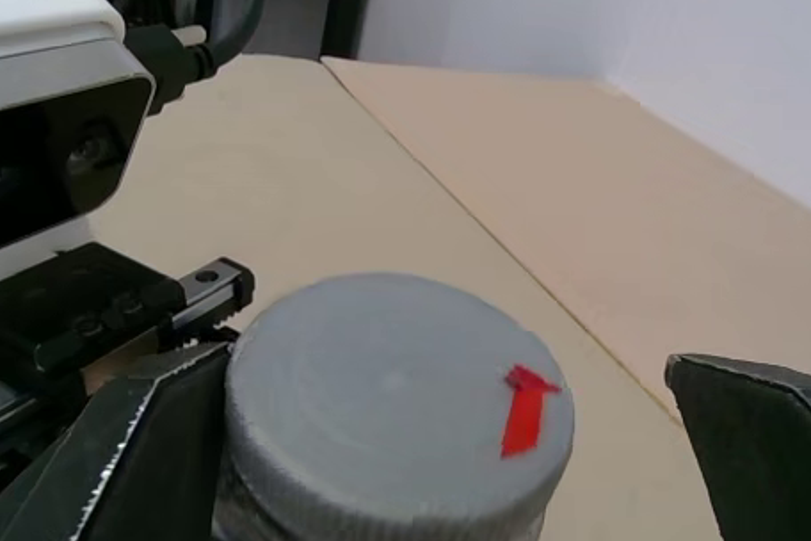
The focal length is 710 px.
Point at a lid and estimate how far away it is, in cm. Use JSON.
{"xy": [397, 399], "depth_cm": 8.8}
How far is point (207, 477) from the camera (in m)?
0.089
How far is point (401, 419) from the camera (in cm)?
8.6
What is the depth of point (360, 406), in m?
0.086
